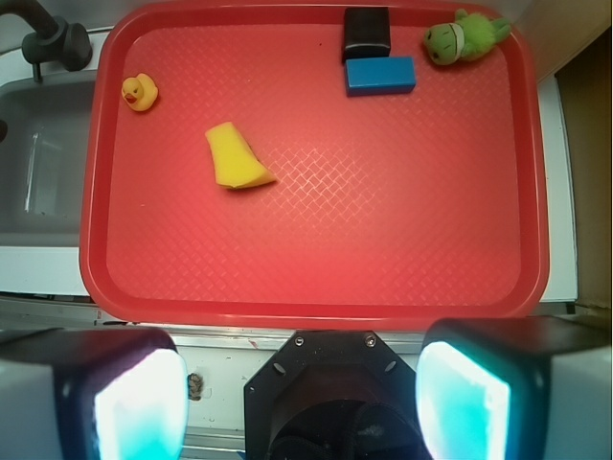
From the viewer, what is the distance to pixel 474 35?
10.30 inches

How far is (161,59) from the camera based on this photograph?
1.000 ft

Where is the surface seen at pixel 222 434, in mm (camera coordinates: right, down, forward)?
(-63, 183, 281)

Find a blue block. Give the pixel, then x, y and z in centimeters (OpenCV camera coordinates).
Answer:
(380,76), at (8.1, -14.3, 27.9)

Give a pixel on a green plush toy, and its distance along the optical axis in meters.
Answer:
(465, 39), 0.264 meters

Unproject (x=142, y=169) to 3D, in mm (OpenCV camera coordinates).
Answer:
(-141, -62, 296)

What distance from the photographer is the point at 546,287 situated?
258 millimetres

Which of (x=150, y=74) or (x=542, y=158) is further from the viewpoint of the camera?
(x=150, y=74)

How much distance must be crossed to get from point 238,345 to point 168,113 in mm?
229

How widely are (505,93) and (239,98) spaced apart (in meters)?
0.255

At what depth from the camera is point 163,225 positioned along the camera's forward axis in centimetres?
28.9

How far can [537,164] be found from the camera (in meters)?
0.265

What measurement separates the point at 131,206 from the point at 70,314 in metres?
0.122

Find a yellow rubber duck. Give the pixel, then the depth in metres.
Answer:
[140, 93], 0.282 metres

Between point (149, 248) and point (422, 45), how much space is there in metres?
0.325

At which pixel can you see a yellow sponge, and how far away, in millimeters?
(238, 156), 262 millimeters

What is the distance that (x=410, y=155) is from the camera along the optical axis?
285 mm

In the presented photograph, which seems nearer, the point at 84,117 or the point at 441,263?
the point at 441,263

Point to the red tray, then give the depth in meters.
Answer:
(316,278), 0.279 meters

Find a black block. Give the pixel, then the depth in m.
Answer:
(366,33), 0.275 m

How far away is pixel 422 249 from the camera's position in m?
0.277

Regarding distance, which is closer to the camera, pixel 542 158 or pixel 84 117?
pixel 542 158

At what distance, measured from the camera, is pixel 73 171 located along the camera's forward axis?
0.309 m
